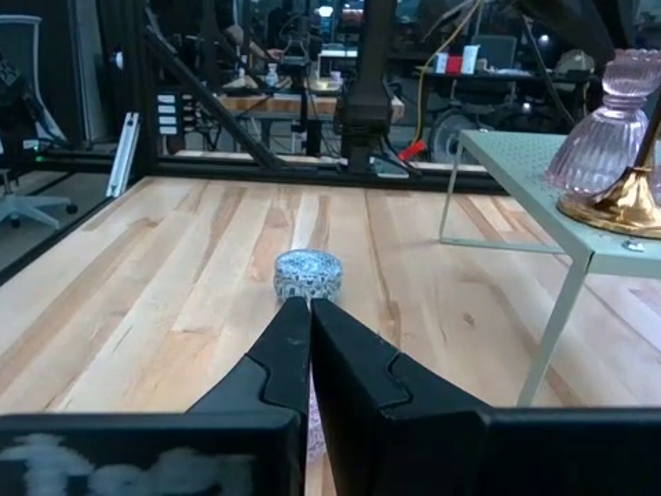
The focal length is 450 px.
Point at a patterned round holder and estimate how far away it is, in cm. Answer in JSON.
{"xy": [309, 270], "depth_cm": 39.2}
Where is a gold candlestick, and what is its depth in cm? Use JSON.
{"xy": [624, 211], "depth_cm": 24.6}
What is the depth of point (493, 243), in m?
0.546
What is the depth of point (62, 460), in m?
0.034
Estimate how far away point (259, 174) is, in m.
0.748
